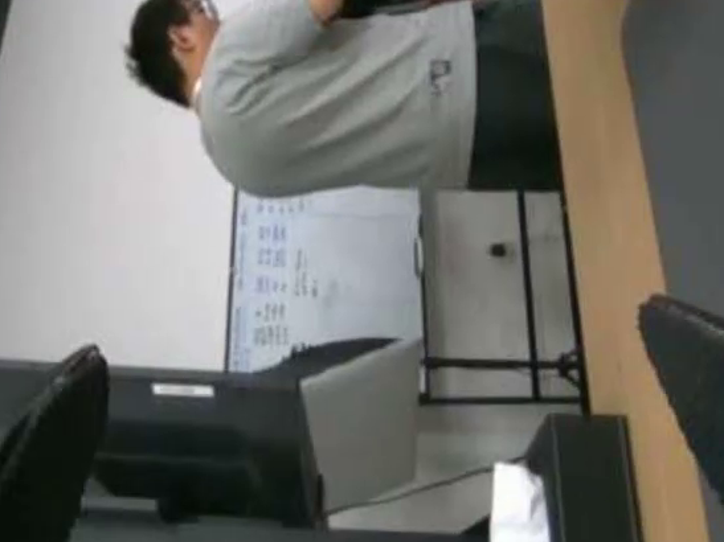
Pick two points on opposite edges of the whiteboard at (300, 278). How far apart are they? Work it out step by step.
Real span ≈ 94.5 cm
Edges: (230, 280), (420, 277)
Apparent span = √((420 − 230)² + (280 − 277)²) = 190 px
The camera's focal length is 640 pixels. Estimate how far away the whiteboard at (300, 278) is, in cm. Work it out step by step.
Distance = focal length × real span ÷ apparent span = 640 × 94.5 ÷ 190 = 318.3 cm
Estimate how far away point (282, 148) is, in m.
1.521
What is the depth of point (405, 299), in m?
3.180
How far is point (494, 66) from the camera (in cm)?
142.2
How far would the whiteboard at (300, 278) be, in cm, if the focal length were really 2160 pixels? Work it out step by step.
Distance = focal length × real span ÷ apparent span = 2160 × 94.5 ÷ 190 = 1074.3 cm
